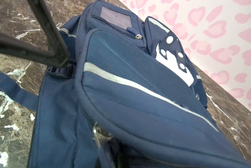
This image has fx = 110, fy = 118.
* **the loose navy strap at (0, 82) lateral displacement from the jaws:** 8 inches left
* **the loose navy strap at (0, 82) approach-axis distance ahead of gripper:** 5 inches
